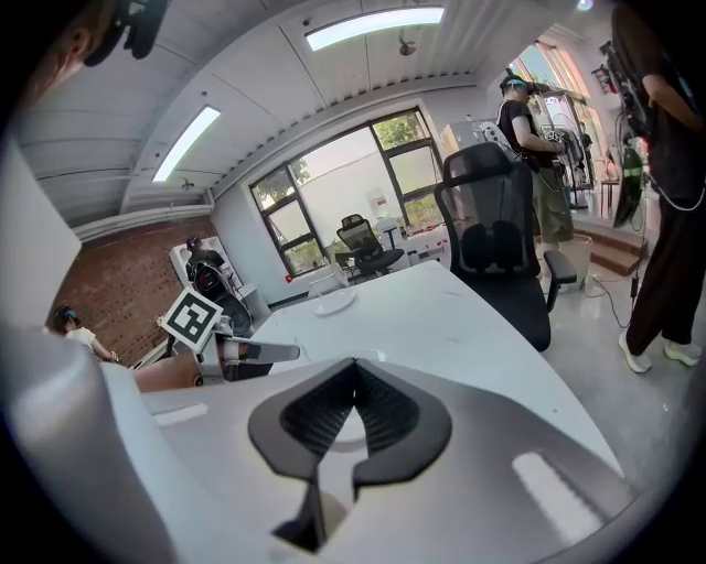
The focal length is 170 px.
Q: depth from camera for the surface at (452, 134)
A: Close to 168.3 cm.
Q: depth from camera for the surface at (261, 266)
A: Close to 316.8 cm.
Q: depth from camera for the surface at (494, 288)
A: Close to 71.8 cm.
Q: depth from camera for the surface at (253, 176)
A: Close to 261.2 cm.
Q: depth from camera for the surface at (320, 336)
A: Close to 39.7 cm.
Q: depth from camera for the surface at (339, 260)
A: Close to 226.0 cm.
